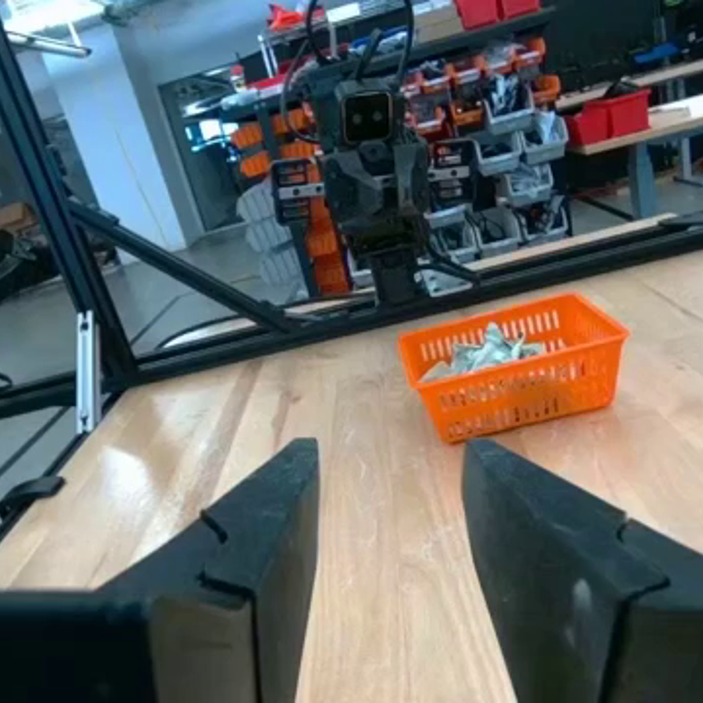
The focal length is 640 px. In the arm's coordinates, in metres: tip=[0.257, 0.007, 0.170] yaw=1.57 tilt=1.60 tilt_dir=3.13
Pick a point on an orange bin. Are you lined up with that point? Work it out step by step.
Orange bin: pixel (547, 387)
Going straight down, the gripper lands: below the picture
Gap right in the picture ≈ 0.106 m
Gap up in the picture ≈ 0.309 m
Picture right, in the arm's axes = (cos(yaw), sin(yaw)) = (cos(1.57), sin(1.57)) = (0.001, 1.000)
Picture up, in the arm's axes = (-sin(yaw), cos(yaw)) = (-1.000, 0.001)
Move = gap right × picture right + gap up × picture up = 0.106 × (0.001, 1.000) + 0.309 × (-1.000, 0.001) = (-0.309, 0.106) m
New position = tip + move = (0.257, 0.007) + (-0.309, 0.106) = (-0.052, 0.113) m
Length of the move = √((-0.309)² + 0.106²) = 0.327 m
Lined up (within 0.02 m)? 0.327 ≥ 0.02, so no
